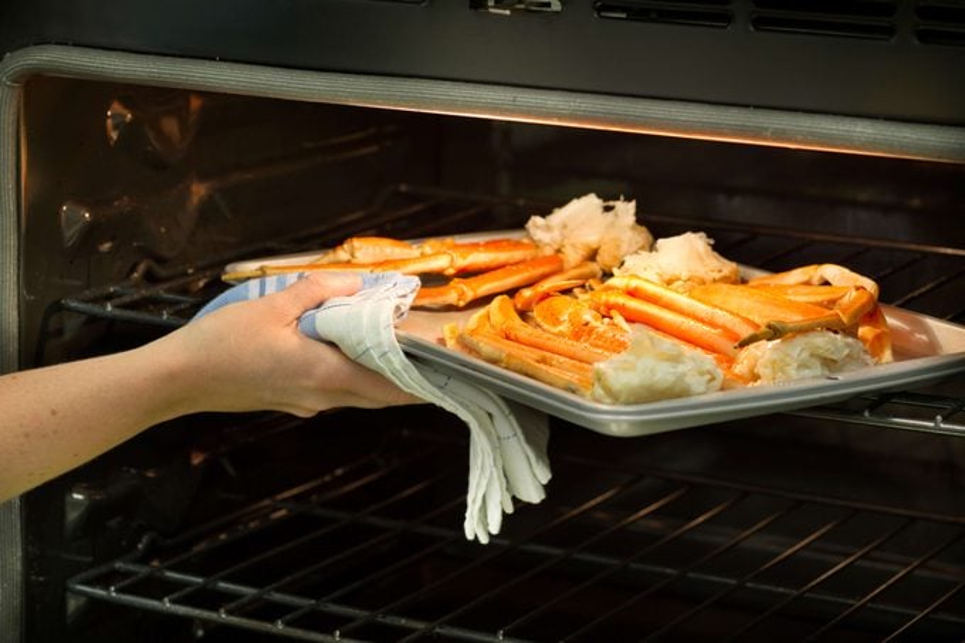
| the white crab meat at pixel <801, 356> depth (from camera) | 1.261 metres |
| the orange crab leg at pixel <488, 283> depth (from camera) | 1.470 metres |
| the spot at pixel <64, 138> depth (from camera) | 1.444 metres |
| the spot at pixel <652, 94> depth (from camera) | 1.250 metres |
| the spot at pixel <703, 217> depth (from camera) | 1.688 metres |
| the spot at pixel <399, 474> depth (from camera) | 1.822 metres |
